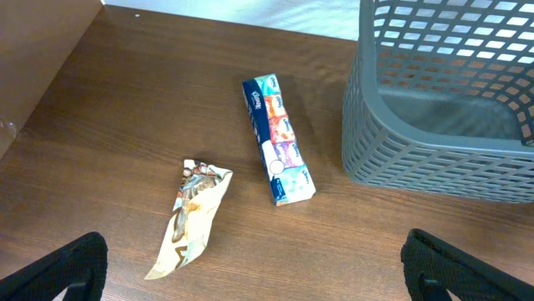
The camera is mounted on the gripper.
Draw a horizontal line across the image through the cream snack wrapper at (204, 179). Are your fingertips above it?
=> No.
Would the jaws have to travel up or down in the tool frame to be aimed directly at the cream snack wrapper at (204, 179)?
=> Shift down.
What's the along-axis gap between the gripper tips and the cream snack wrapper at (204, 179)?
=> Estimated 33.9 cm.
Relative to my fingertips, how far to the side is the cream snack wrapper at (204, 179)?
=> Approximately 11.2 cm left.
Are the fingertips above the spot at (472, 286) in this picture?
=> Yes.
